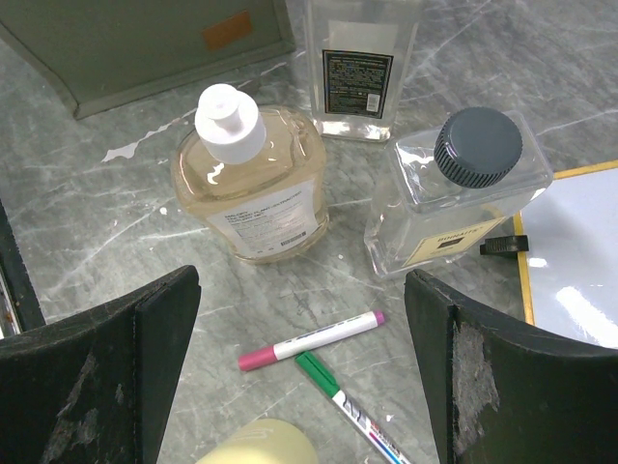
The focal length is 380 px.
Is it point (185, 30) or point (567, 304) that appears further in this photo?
point (185, 30)

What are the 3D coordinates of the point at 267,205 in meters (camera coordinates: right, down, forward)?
(-0.028, -0.014, 0.222)

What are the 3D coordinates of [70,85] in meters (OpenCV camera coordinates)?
(-0.244, -0.143, 0.373)

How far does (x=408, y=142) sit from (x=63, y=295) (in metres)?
0.33

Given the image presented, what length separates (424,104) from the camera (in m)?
0.38

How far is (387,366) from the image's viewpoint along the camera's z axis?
30.5cm

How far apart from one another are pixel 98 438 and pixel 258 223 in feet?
0.56

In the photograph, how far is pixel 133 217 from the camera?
0.36 metres

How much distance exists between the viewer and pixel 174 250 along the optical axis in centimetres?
34.5

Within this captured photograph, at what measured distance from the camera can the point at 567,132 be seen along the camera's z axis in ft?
1.19

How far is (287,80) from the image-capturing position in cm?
39.8

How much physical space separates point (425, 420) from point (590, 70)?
37.9cm

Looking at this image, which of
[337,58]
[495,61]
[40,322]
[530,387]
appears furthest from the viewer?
[495,61]

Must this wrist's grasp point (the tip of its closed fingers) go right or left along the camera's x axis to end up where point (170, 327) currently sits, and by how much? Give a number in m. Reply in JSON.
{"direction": "left", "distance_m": 0.042}

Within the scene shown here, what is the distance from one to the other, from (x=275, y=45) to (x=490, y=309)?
15.22 inches

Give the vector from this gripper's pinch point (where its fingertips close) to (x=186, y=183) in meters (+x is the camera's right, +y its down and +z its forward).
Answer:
(-0.067, -0.042, 0.056)

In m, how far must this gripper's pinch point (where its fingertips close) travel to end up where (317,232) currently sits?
0.17

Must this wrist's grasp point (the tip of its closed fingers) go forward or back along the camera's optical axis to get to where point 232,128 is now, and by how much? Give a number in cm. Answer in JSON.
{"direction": "forward", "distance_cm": 2.0}

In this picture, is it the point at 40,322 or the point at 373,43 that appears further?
the point at 40,322

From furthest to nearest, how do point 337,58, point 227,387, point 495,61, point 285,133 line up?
point 495,61, point 227,387, point 337,58, point 285,133

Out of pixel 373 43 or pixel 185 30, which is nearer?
pixel 373 43

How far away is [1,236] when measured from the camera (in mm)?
372

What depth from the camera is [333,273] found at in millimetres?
331

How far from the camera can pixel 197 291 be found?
0.15m

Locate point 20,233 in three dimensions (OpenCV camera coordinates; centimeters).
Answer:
(-28.2, 0.4, 35.8)

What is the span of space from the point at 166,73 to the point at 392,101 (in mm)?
245

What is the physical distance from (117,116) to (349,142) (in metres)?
0.24
